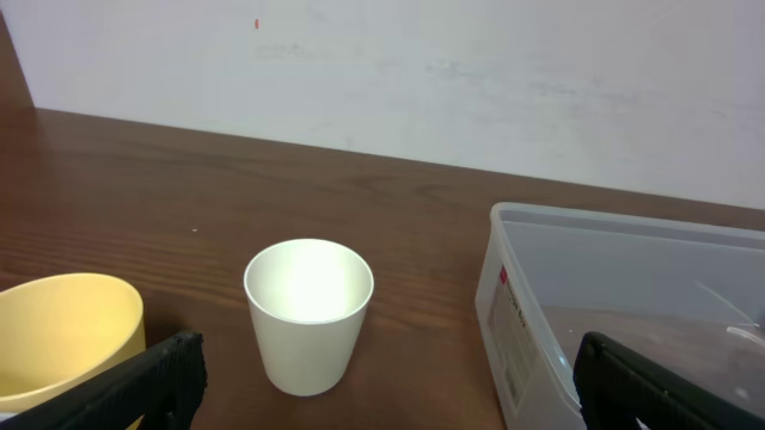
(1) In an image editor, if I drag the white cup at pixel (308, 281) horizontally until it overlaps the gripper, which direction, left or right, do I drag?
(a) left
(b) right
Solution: b
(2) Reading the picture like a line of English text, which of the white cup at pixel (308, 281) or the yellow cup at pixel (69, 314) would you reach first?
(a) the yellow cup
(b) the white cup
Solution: a
